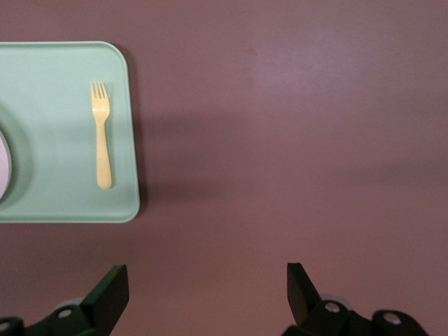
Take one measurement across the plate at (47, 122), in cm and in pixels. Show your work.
True span ≈ 27.2 cm
Edges: (69, 42), (69, 222)
Span in the image = 222 - 42 = 180 px
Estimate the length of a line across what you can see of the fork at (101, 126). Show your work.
True span ≈ 15.6 cm
Edges: (99, 82), (106, 188)
Span in the image = √((106 - 99)² + (188 - 82)²) = 106 px
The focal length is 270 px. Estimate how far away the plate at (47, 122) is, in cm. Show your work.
Depth = focal length × true span / span in the image = 270 × 27.2 / 180 = 40.8 cm
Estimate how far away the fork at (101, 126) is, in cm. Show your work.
Depth = focal length × true span / span in the image = 270 × 15.6 / 106 = 39.7 cm
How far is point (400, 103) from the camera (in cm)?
38.1
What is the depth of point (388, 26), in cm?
35.5
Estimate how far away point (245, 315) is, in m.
0.48
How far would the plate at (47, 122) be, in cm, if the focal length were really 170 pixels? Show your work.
Depth = focal length × true span / span in the image = 170 × 27.2 / 180 = 25.7 cm
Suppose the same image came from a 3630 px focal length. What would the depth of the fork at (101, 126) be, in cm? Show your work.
Depth = focal length × true span / span in the image = 3630 × 15.6 / 106 = 534.2 cm
